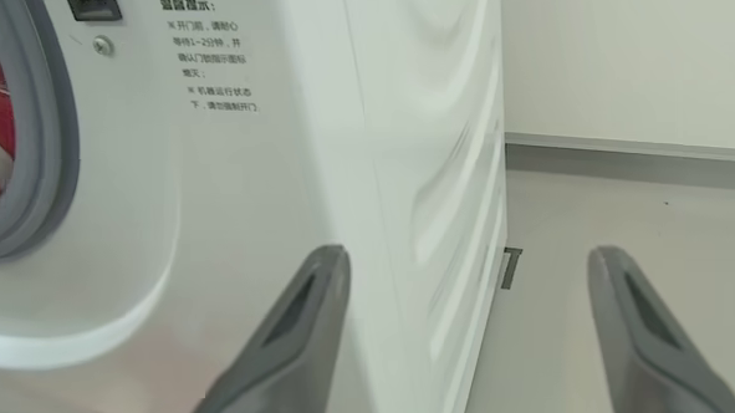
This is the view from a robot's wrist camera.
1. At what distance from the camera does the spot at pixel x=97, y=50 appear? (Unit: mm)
about 290 millimetres
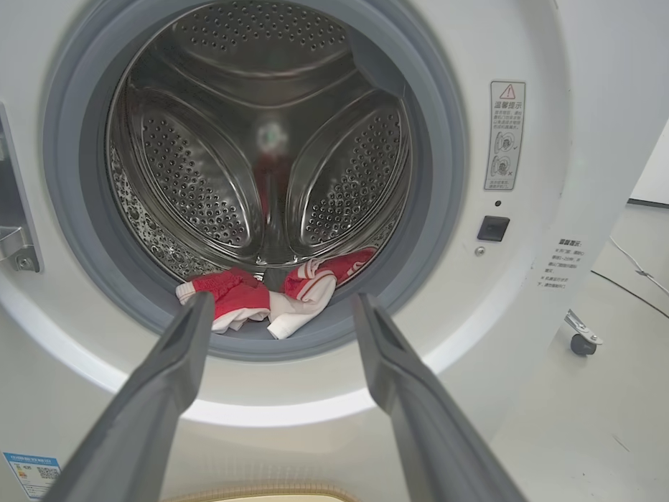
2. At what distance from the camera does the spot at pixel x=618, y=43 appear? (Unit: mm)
about 241 millimetres
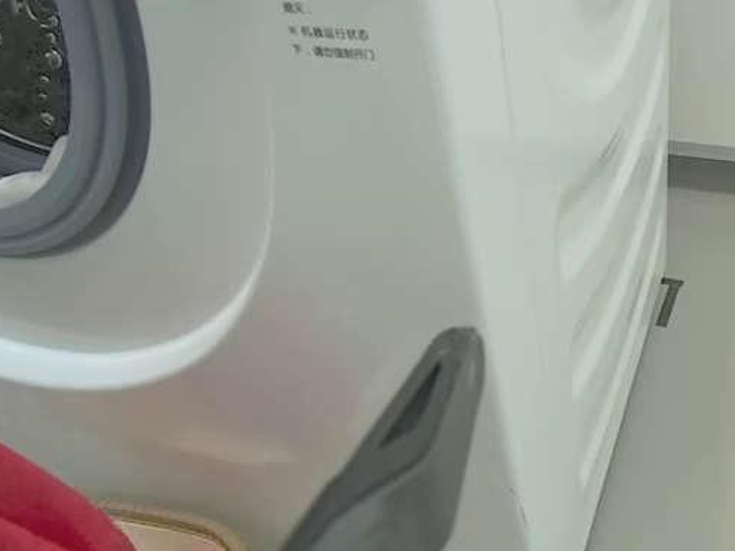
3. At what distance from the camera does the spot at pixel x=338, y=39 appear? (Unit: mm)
about 257 millimetres
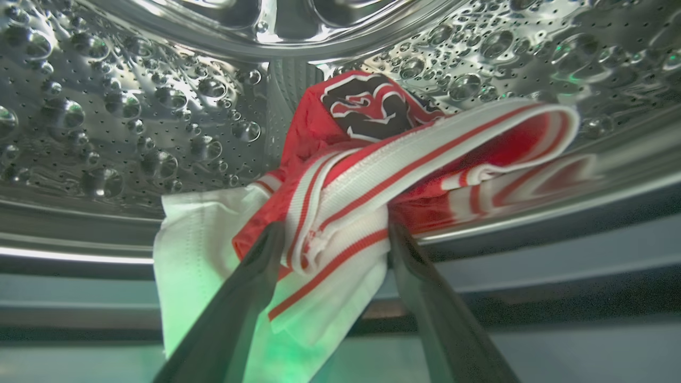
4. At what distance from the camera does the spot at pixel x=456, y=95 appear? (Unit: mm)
about 245 millimetres
